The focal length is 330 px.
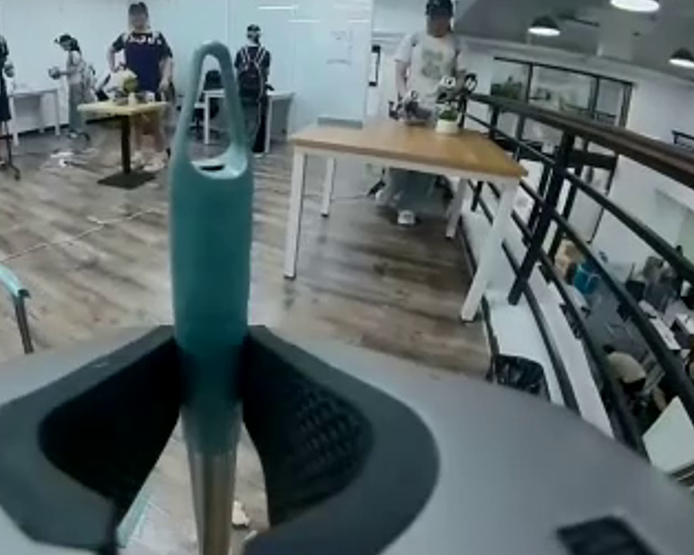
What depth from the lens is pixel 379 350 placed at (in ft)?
4.98

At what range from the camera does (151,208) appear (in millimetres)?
2130

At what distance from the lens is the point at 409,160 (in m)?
1.38

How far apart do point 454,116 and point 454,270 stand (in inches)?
35.60

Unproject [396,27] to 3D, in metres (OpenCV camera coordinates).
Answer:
(0.946, -3.310, 3.956)

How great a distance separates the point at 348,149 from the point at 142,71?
2.30 meters

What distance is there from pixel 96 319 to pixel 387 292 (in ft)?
4.66

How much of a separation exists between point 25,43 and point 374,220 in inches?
205.31

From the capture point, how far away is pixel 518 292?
173.8 cm

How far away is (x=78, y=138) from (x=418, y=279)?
4.65 m

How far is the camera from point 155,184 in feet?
8.29

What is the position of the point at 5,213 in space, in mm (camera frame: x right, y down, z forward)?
(-2387, -274, 1552)

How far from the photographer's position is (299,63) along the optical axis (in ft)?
13.38

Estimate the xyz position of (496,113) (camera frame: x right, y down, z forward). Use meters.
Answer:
(1.203, -1.129, 2.409)

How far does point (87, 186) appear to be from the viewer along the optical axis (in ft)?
7.17

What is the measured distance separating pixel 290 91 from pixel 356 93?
97.0 cm

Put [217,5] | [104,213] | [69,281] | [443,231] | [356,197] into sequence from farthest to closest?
[217,5], [356,197], [443,231], [104,213], [69,281]

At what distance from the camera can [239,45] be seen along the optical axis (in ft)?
13.02

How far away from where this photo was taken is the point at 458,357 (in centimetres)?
157.0

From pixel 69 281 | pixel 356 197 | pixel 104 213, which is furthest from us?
pixel 356 197

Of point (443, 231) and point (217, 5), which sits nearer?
point (443, 231)

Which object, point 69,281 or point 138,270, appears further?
point 138,270

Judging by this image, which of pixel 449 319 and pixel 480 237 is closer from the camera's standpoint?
pixel 449 319
